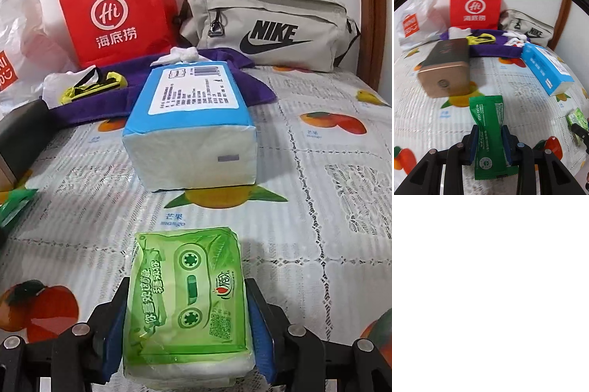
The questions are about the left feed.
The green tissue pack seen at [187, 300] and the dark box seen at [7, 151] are 0.263 metres apart.
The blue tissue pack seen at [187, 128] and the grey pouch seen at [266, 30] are 0.379 metres apart.
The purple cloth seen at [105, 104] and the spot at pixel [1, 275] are 0.235 metres apart.
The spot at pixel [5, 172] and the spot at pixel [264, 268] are 0.279 metres apart.
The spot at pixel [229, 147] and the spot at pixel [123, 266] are 0.104 metres apart.
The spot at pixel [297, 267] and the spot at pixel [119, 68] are 0.478 metres apart.
